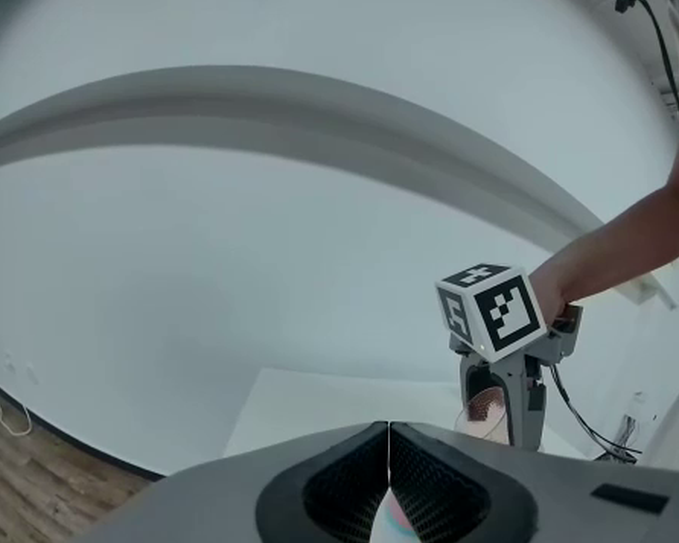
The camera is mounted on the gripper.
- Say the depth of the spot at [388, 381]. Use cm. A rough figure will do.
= 64
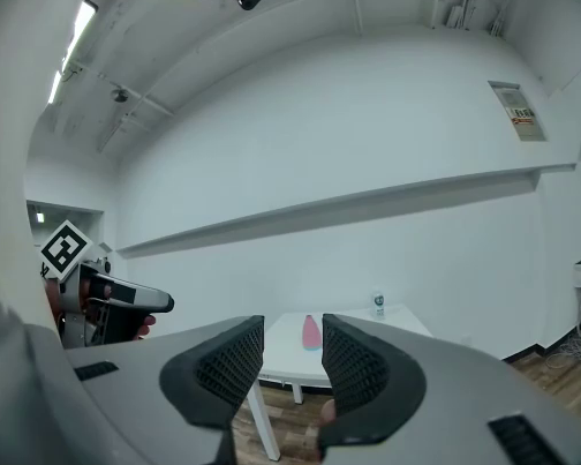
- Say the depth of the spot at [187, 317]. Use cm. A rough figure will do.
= 167
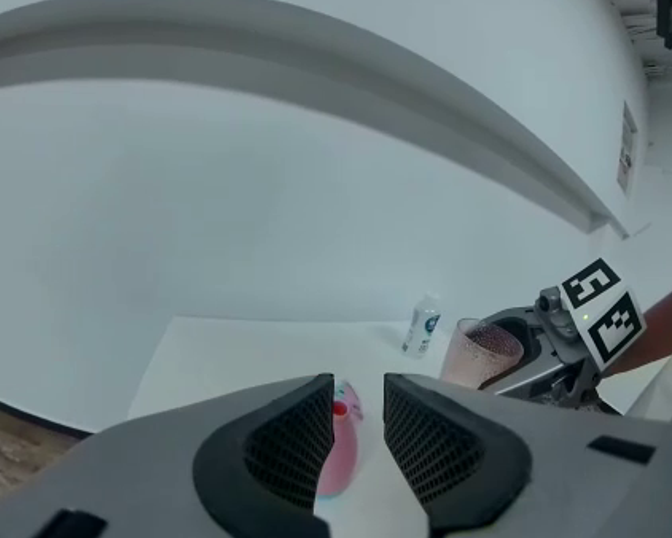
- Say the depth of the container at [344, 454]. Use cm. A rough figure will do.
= 25
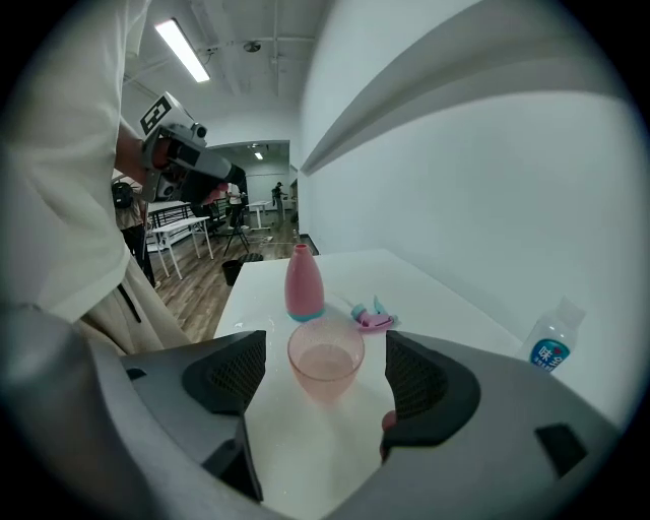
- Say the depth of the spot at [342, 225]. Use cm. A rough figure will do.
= 141
